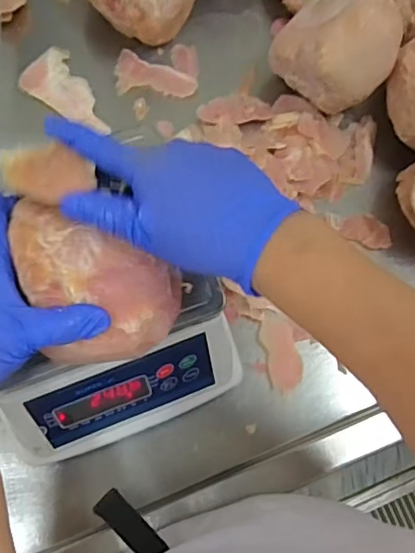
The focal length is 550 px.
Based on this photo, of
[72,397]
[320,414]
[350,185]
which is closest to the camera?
[72,397]

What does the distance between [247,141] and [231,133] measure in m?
0.022

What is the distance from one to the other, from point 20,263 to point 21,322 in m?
0.042

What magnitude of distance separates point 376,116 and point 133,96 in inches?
11.52

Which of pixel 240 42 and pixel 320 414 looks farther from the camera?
pixel 240 42

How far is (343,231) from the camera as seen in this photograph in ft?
2.126

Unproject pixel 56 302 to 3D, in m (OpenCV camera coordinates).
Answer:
(-0.094, 0.019, 0.346)

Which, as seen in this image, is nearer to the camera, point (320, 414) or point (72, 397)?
point (72, 397)

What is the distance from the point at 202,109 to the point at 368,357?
0.440 meters

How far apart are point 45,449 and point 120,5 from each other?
46.6 centimetres

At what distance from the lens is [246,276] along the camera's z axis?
12.88 inches

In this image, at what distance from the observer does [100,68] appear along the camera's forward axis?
2.248ft

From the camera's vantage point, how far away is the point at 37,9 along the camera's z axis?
0.700 metres

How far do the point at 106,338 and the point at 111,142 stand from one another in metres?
0.121

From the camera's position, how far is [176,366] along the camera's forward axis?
0.492 meters

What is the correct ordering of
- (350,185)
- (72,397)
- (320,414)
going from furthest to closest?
(350,185)
(320,414)
(72,397)

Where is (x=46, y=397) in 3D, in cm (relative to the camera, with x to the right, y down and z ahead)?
(-13.6, 10.6, 45.8)

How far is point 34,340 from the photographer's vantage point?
1.091 feet

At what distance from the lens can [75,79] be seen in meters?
0.673

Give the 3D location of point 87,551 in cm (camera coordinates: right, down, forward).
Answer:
(-11.8, 27.1, 50.3)

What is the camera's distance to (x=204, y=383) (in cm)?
52.1

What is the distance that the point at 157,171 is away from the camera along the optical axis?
33.7cm
